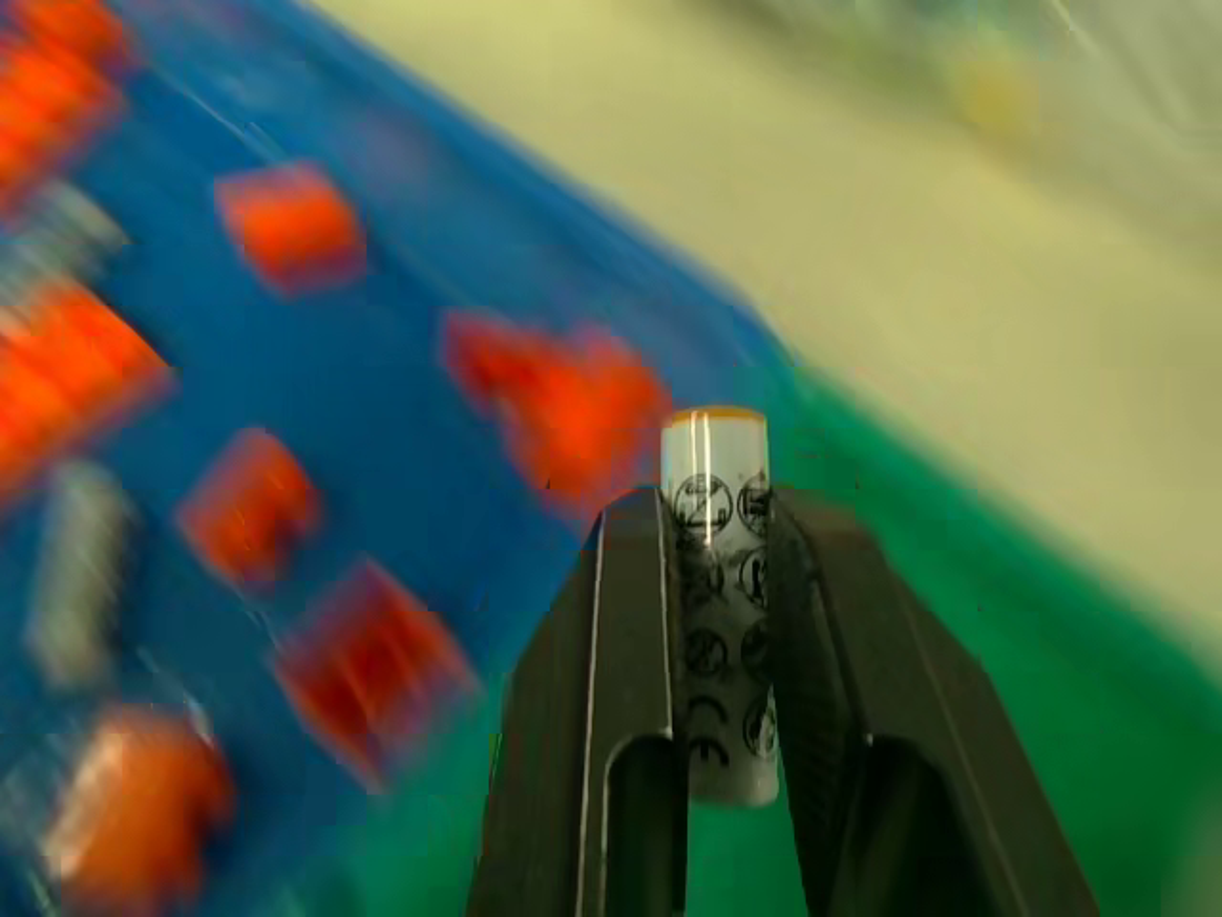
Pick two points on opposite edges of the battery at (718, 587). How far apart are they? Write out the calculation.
Actual size: about 4.8 cm
Edge pixels: (713, 407), (725, 803)
Size in the image = sqrt((725 - 713)^2 + (803 - 407)^2) = 396 px
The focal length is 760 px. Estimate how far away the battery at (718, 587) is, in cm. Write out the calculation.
Depth = focal length * actual size / size in the image = 760 * 4.8 / 396 = 9.2 cm
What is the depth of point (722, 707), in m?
0.09
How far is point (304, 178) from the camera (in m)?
0.24
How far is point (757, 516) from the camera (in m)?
0.09
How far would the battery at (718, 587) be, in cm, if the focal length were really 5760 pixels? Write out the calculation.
Depth = focal length * actual size / size in the image = 5760 * 4.8 / 396 = 69.8 cm
